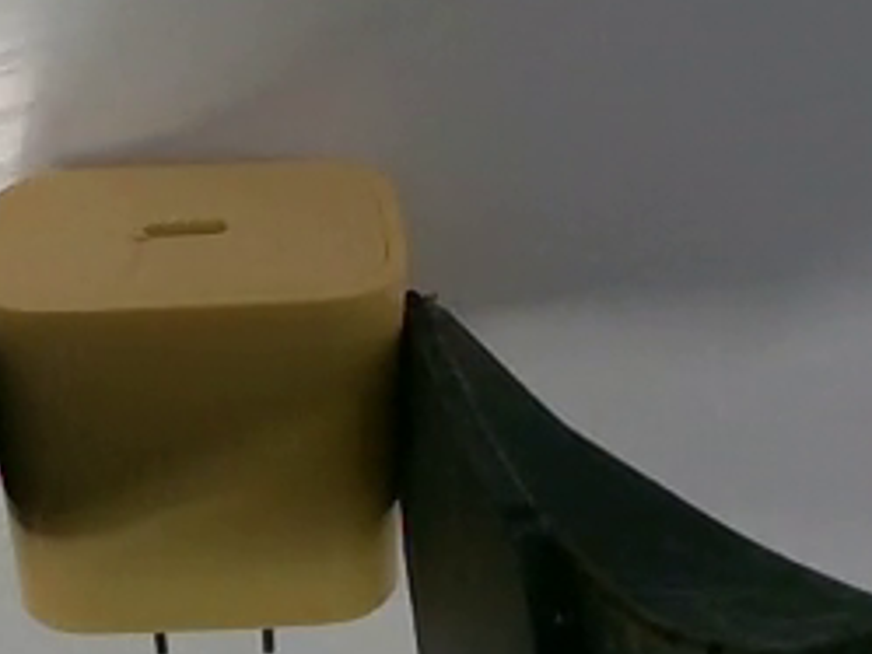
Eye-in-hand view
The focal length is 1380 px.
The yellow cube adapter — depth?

12.7 cm

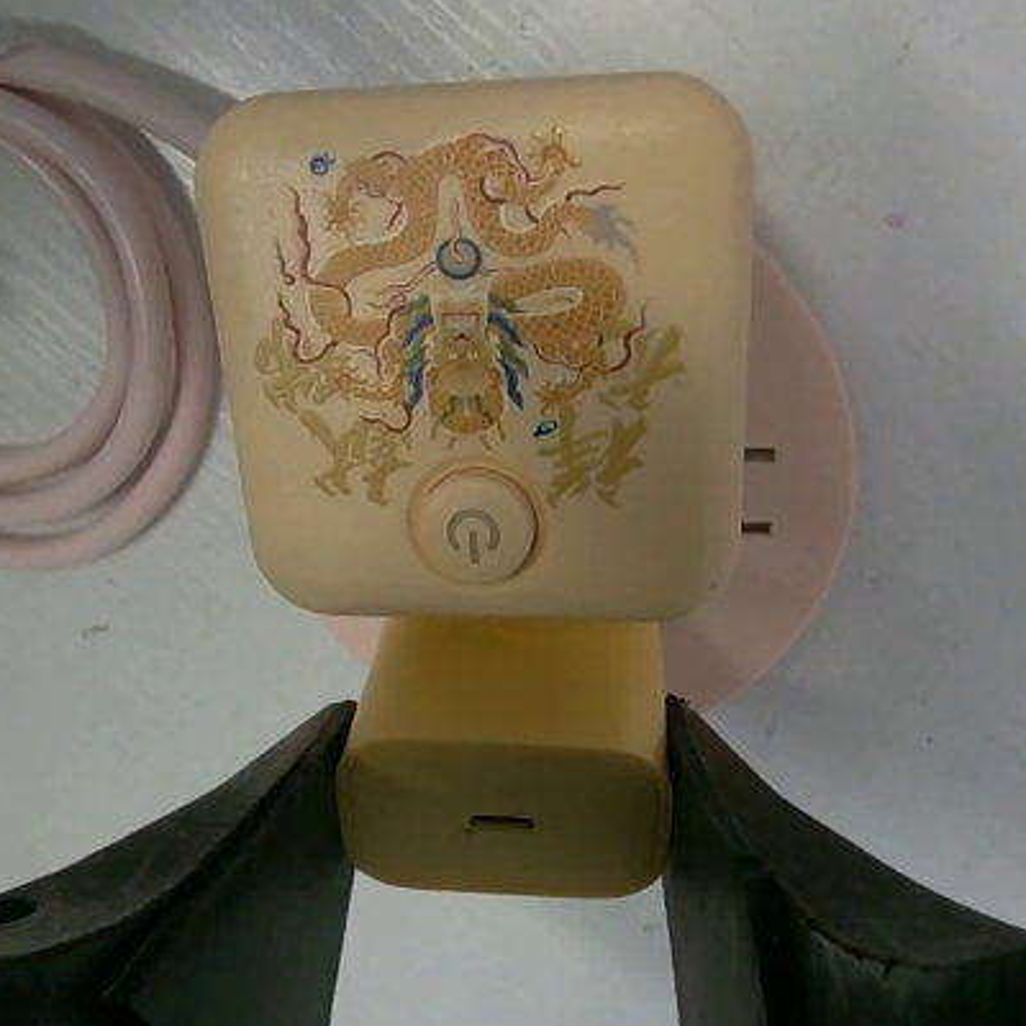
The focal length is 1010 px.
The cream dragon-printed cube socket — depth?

10.0 cm

